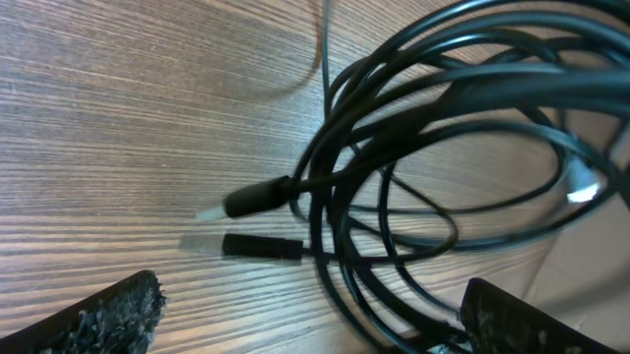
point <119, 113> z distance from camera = 16 cm
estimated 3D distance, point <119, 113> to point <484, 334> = 18 cm
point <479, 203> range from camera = 43 cm
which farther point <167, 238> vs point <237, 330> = Point <237, 330>
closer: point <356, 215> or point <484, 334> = Point <484, 334>
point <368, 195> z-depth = 29 cm
